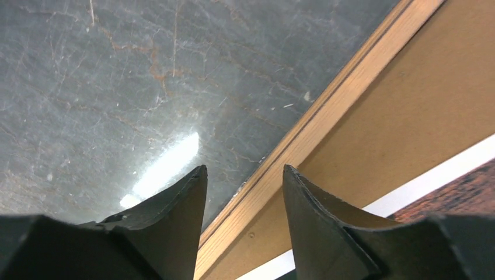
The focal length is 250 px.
Suppose you drive the end effector forward by 3 inches. Would you still come up short of the white strip at (x=478, y=154)?
Answer:
no
